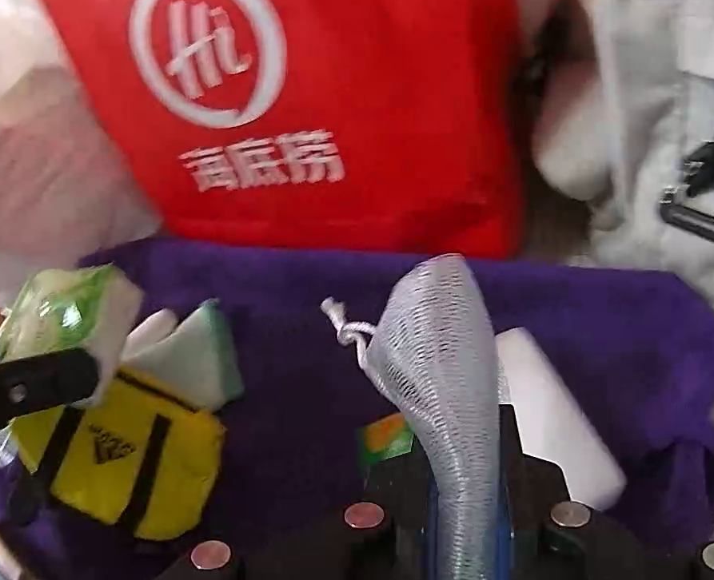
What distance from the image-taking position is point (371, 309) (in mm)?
247

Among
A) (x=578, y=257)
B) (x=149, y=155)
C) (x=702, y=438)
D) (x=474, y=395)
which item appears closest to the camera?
(x=474, y=395)

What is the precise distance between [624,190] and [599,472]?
0.119 meters

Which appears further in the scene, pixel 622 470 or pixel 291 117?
pixel 291 117

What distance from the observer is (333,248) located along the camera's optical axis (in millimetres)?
260

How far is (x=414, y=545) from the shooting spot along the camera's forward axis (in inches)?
2.82

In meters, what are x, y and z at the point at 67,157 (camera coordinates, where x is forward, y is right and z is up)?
(0.292, -0.206, 0.088)

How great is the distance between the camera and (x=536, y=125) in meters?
0.214

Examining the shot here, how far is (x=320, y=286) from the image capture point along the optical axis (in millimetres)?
259

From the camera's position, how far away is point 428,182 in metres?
0.210

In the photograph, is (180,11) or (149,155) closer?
(180,11)

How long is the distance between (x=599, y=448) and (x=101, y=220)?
32.9 cm

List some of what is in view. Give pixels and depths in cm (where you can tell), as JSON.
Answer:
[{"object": "yellow pouch", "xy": [134, 454], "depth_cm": 20.8}, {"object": "purple towel", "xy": [310, 326], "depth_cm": 26.4}, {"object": "red paper bag", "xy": [294, 14], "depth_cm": 17.0}, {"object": "white mesh pouch", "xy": [446, 390]}, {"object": "green tissue pack", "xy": [58, 314], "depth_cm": 18.0}]

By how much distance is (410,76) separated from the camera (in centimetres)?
17.6

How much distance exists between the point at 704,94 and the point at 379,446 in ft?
0.619

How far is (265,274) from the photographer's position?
0.275 meters

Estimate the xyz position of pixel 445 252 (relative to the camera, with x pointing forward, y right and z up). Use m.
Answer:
(0.235, 0.043, 0.018)

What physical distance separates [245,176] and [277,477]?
0.147 meters
